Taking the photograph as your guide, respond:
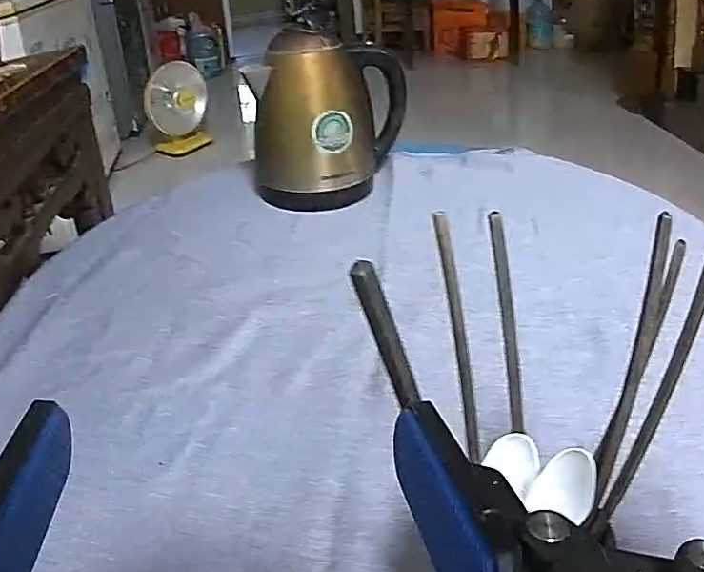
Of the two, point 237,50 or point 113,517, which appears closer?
point 113,517

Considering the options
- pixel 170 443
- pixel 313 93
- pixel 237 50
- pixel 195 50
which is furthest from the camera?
pixel 237 50

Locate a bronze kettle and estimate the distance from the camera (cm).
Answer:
(325, 126), 67.1 cm

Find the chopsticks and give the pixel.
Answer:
(506,331)

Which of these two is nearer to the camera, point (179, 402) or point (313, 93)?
point (179, 402)

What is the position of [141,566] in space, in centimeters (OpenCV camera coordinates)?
(-12.2, 17.7, 31.6)

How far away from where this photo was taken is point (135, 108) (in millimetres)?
2930

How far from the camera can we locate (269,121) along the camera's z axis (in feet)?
2.24

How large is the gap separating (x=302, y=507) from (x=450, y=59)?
13.926ft

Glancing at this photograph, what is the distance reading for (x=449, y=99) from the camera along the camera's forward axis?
3.24m

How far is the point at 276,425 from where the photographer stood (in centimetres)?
42.3

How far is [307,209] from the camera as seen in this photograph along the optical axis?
71.9cm

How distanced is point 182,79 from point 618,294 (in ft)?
7.95

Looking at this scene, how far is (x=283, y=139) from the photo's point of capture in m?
0.68

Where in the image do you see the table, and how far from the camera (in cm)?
(230, 331), 51.8 cm

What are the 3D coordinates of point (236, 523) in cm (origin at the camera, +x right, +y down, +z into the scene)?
(-6.8, 15.3, 34.8)

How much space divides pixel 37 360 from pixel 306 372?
0.814 feet

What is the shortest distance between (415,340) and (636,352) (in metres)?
0.28

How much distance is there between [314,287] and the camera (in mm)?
574

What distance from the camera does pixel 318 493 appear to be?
371mm
